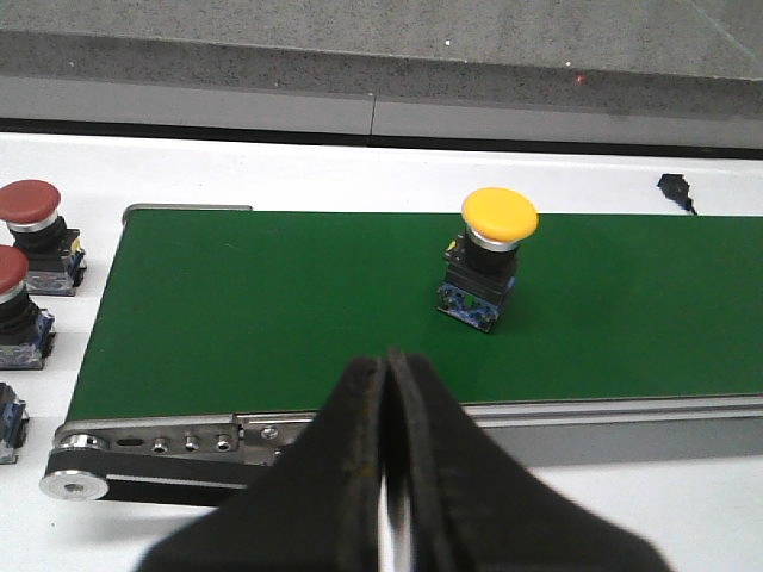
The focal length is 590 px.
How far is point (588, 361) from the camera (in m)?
0.329
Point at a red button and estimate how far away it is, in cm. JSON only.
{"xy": [28, 201], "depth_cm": 35.9}
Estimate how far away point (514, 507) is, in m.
0.062
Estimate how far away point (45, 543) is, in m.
0.296
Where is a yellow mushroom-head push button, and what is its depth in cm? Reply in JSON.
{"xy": [498, 217], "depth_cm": 30.2}
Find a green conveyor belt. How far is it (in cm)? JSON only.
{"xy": [234, 310], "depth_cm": 32.7}
